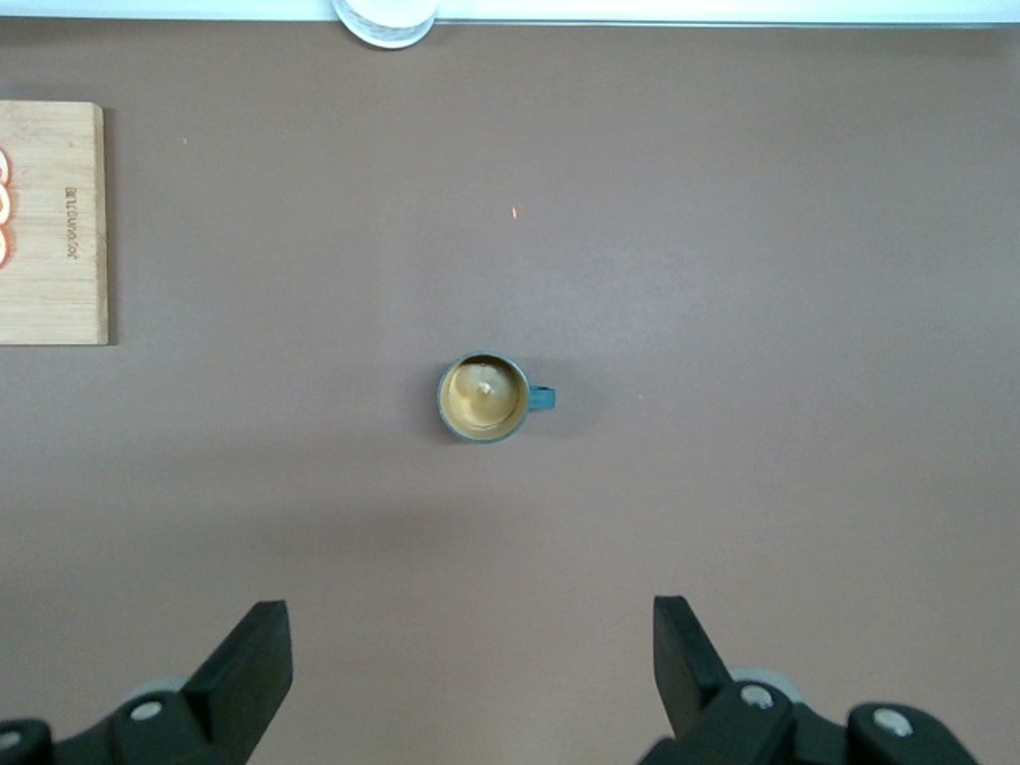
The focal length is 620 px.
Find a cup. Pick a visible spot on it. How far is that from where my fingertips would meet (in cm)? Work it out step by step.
Where the fingertips would meet: pixel (473, 609), depth ≈ 16.4 cm
Cup: pixel (486, 397), depth ≈ 63.6 cm
Ahead = object depth − fingertip depth = 63.6 − 16.4 = 47.2 cm
Right of the fingertips ≈ -1.7 cm
Down from the fingertips ≈ -4.7 cm
Straight-line distance = √(ahead² + right² + down²) = √(47.2² + (-1.7)² + (-4.7)²) = 47.5 cm
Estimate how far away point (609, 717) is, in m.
0.660
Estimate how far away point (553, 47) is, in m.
0.631
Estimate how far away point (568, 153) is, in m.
0.636
